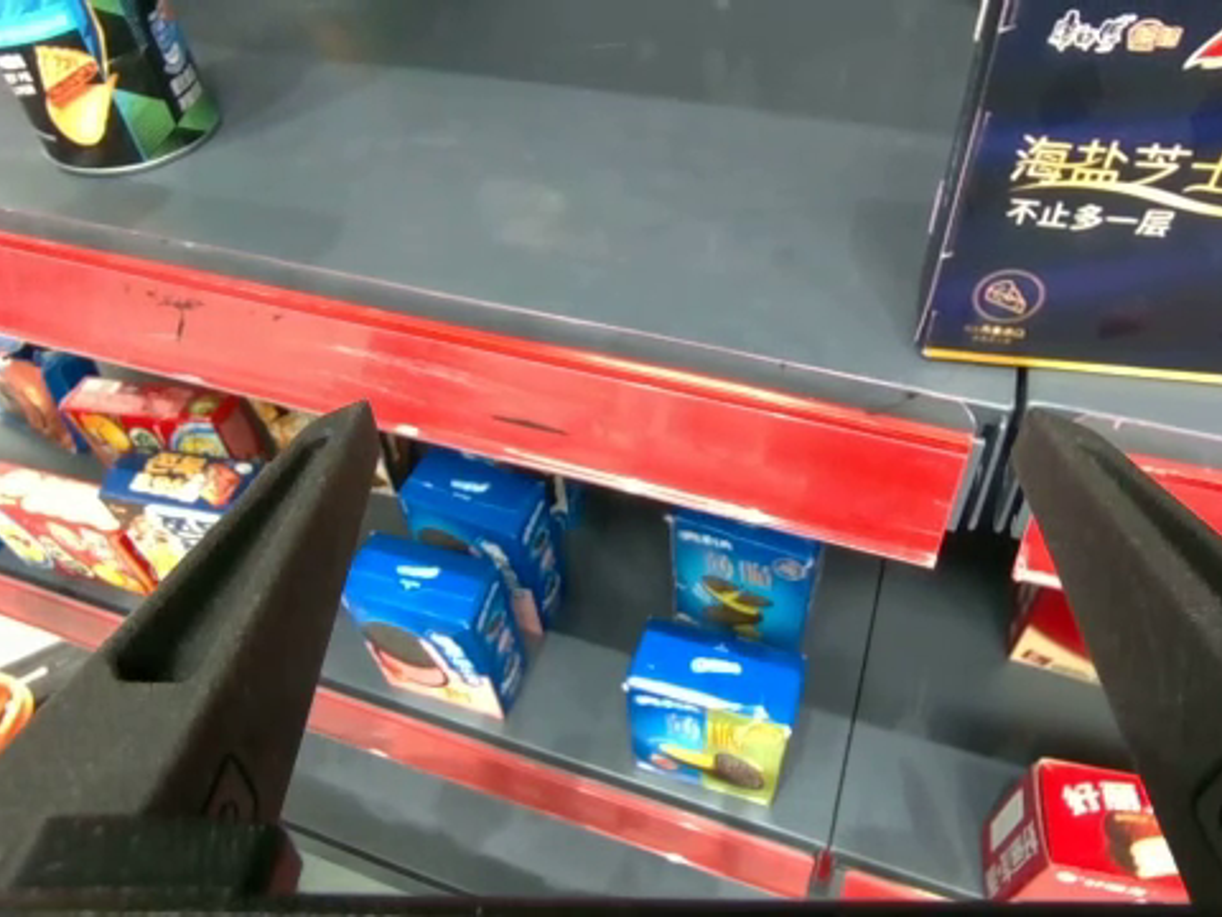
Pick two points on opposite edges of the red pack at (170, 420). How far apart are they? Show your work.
Physical span ≈ 13.5 cm
Opposite edges: (70, 420), (250, 420)
Apparent span = 250 − 70 = 180 px
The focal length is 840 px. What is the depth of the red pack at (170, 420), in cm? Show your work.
Depth = focal length × physical span / apparent span = 840 × 13.5 / 180 = 63.0 cm
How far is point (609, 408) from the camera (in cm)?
24.9
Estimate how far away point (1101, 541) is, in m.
0.100
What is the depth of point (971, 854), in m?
0.520
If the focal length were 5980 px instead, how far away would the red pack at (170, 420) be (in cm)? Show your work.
Depth = focal length × physical span / apparent span = 5980 × 13.5 / 180 = 448.5 cm
